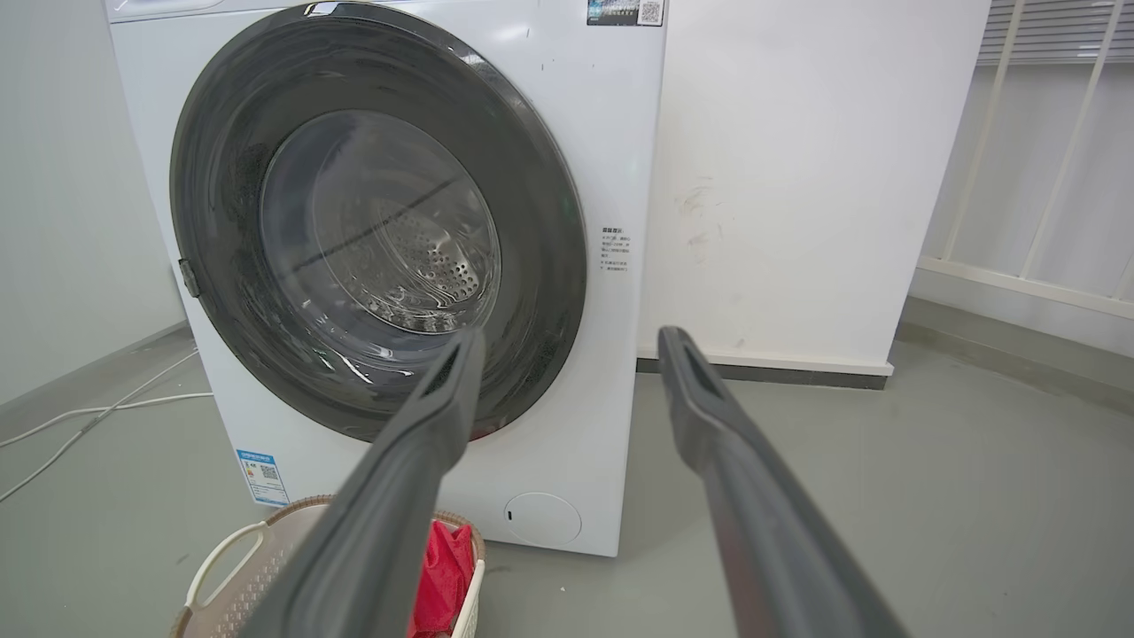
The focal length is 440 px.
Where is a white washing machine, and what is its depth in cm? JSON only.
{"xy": [395, 144], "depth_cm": 45.9}
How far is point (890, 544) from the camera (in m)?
0.69
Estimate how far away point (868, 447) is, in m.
0.90
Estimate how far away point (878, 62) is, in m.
0.83
